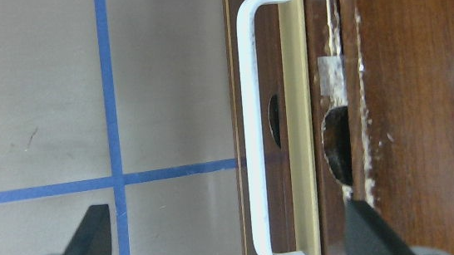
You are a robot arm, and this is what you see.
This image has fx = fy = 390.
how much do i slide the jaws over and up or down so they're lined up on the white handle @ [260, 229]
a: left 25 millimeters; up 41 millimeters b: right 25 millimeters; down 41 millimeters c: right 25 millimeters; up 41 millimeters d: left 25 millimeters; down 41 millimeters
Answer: b
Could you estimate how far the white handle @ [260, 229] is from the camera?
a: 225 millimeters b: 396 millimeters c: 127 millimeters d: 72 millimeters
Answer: a
